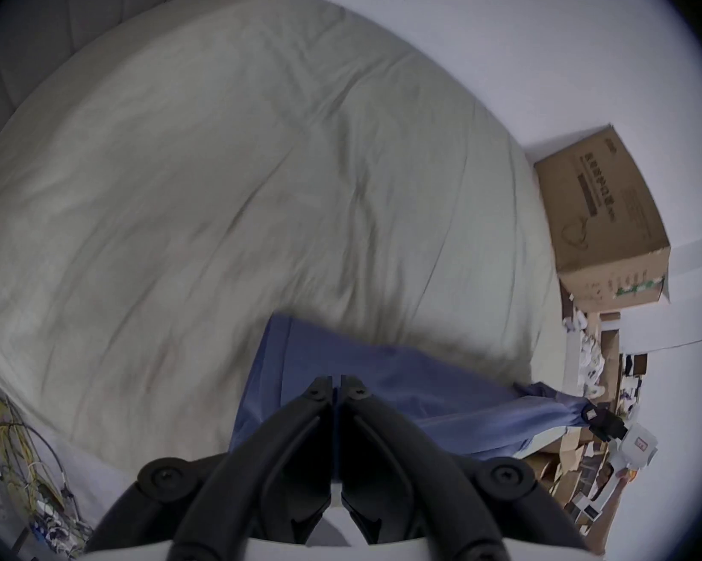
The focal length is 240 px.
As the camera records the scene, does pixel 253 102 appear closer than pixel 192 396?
No

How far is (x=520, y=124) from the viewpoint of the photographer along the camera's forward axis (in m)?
0.745

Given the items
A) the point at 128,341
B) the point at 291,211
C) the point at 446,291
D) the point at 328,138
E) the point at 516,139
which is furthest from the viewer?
the point at 516,139

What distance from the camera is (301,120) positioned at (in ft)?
0.885

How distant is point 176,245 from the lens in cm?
18.0

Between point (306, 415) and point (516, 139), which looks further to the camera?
point (516, 139)

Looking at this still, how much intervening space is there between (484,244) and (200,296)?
0.450 metres

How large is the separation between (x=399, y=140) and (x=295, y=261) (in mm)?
278

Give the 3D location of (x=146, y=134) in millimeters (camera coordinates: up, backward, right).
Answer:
(164, -172, -225)

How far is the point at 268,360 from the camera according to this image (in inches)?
7.80

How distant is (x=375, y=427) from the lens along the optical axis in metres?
0.069

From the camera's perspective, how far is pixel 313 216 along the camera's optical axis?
9.85 inches

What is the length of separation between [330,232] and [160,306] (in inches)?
7.22

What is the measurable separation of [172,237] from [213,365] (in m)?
0.121

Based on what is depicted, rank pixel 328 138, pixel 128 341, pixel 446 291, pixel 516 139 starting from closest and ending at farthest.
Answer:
pixel 128 341
pixel 328 138
pixel 446 291
pixel 516 139

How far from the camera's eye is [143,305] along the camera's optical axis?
157mm

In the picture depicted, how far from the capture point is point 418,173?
1.163 ft

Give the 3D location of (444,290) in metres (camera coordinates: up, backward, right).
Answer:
(-0.014, -0.327, 0.132)

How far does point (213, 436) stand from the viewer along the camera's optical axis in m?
0.162

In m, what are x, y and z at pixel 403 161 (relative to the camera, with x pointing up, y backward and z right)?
(0.183, -0.342, 0.082)

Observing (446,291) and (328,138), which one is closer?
(328,138)

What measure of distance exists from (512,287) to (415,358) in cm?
32.2

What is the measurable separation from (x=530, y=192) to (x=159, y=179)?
1.003m
